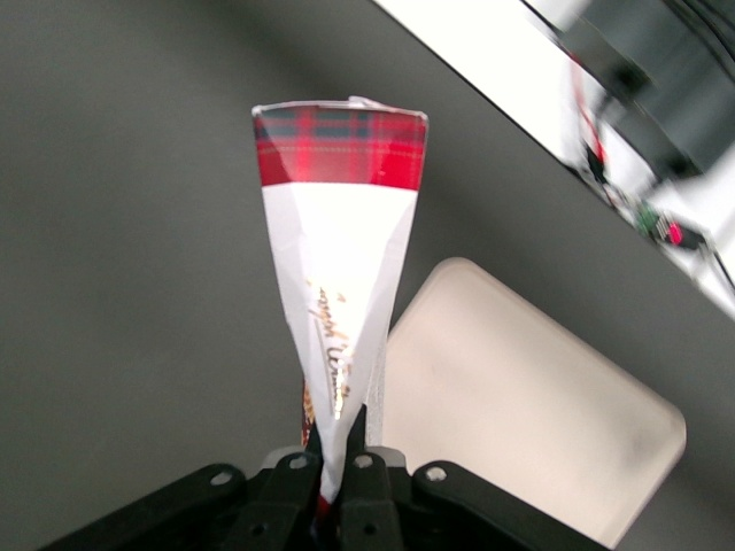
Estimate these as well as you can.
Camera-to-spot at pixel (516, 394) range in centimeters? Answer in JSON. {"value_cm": 53.7}
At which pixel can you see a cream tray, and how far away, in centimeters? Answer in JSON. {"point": [528, 414], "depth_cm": 53.8}
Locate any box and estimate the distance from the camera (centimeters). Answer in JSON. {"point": [339, 264], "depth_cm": 11.9}
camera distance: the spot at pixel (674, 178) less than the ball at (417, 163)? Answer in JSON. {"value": null}
